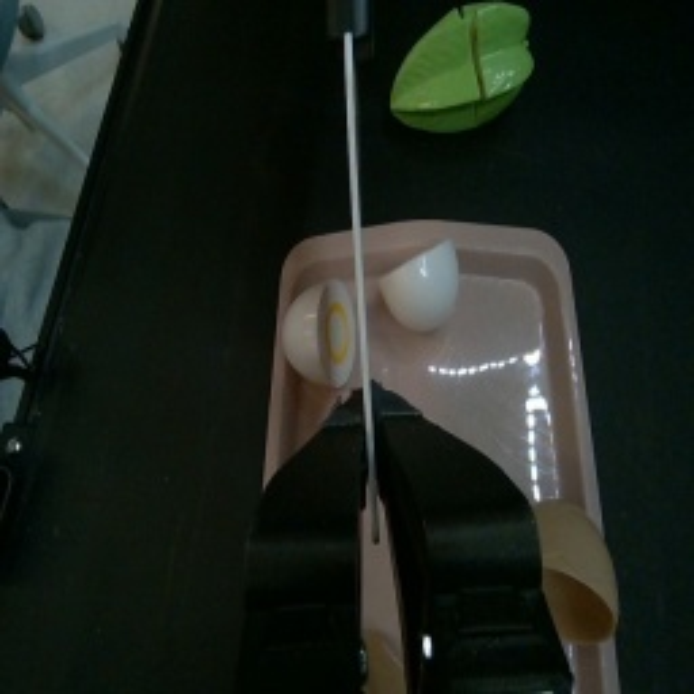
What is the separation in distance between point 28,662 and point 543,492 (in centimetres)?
25.0

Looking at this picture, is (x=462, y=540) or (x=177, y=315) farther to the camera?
(x=177, y=315)

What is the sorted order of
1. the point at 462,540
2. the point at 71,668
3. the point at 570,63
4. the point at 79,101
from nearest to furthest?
1. the point at 462,540
2. the point at 71,668
3. the point at 570,63
4. the point at 79,101

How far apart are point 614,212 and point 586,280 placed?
1.37 inches

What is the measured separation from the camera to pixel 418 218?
0.759 ft

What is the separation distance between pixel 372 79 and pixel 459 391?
0.521ft

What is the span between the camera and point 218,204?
0.271 metres

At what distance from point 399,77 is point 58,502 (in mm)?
249

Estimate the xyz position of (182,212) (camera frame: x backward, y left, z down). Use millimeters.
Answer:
(-273, 107, -64)

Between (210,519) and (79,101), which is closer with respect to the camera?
(210,519)

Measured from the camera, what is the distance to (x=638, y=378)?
19.4 cm

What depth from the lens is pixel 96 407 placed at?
0.789 feet

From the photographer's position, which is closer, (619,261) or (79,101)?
(619,261)

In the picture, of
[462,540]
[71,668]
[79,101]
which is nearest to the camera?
[462,540]

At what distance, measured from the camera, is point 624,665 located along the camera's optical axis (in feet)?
0.542

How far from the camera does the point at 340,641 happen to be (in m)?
0.069

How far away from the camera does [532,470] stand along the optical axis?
0.187 metres

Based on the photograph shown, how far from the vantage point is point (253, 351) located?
0.239 m

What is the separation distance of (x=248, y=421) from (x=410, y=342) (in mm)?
91

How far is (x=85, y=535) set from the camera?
220 millimetres

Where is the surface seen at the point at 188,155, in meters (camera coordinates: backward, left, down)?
(-0.286, 0.108, -0.096)

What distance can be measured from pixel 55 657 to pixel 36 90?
189.7 centimetres

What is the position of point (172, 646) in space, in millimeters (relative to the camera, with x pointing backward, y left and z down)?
(-200, 84, 107)
